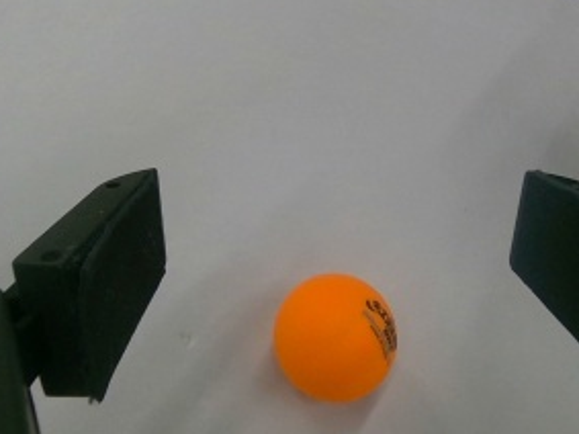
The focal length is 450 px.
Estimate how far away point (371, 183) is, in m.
0.215
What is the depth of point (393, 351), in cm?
13.8
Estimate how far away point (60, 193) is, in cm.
18.5
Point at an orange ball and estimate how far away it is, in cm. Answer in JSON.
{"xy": [334, 336], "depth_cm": 13.2}
